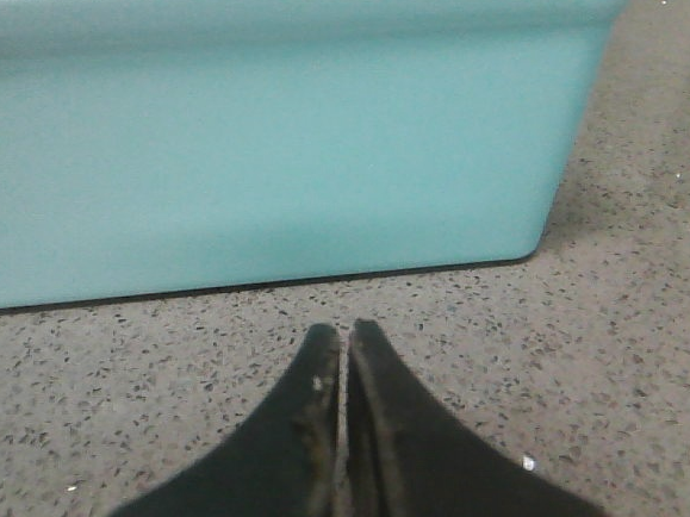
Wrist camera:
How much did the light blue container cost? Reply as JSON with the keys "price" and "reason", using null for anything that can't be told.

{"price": null, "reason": "The photo doesn't show what the container cost."}

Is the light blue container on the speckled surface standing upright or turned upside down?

The light blue container is standing upright.

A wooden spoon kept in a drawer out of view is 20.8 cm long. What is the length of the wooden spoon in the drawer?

The wooden spoon is 20.8 cm long.

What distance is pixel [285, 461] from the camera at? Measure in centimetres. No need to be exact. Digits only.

7

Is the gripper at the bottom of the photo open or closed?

The gripper is closed, with its two fingers almost touching.

